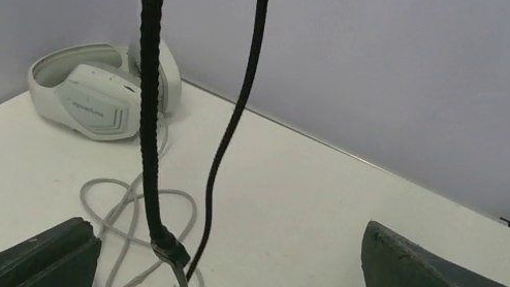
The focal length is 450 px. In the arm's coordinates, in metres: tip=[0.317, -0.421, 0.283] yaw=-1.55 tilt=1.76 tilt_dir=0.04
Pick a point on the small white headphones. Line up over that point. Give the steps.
Small white headphones: at (83, 81)
Spot straight below the gripper: below the picture
Offset right in the picture ≈ -0.159 m
Offset up in the picture ≈ 0.365 m
Picture right, in the arm's axes = (cos(yaw), sin(yaw)) = (cos(-1.55), sin(-1.55)) = (0.021, -1.000)
Picture up, in the arm's axes = (-sin(yaw), cos(yaw)) = (1.000, 0.021)
Move = offset right · picture right + offset up · picture up = -0.159 · (0.021, -1.000) + 0.365 · (1.000, 0.021) = (0.362, 0.167) m
Goal = tip + move = (0.317, -0.421) + (0.362, 0.167) = (0.679, -0.254) m
Distance to move = √(0.362² + 0.167²) = 0.399 m
Lined up before moving (within 0.02 m)? 0.399 ≥ 0.02, so no
